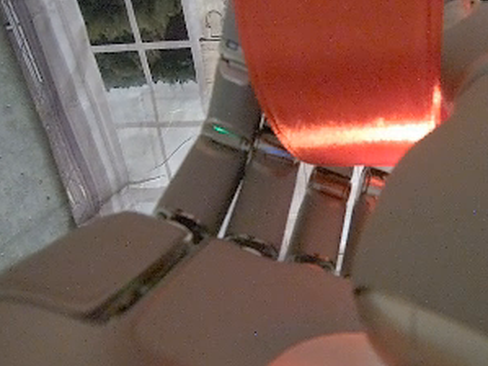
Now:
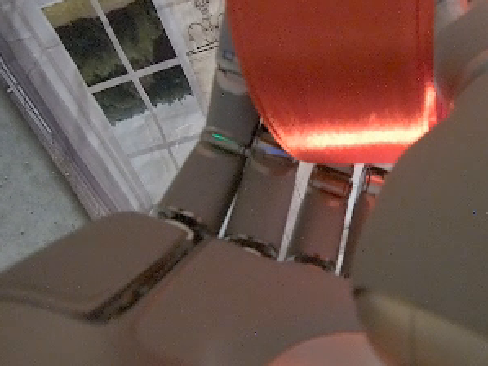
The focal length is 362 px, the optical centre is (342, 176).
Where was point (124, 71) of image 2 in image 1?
[132, 39]
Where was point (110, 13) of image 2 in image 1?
out of view
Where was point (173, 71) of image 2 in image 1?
[182, 52]
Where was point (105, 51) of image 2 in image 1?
[117, 15]
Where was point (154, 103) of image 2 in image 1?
[154, 79]
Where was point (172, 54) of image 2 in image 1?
[184, 36]
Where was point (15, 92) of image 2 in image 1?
[14, 31]
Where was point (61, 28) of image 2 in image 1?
out of view
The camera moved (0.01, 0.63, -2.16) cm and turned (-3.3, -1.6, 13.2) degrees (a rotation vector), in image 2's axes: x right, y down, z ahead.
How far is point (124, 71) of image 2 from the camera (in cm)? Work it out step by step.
Same point in image 1: (132, 39)
Lens distortion: small, but non-square pixels can throw off triangulation
Depth by eye ≈ 61.3 cm
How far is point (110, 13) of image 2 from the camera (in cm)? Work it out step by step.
Same point in image 1: out of view, so can't triangulate
Depth by eye ≈ 57.4 cm
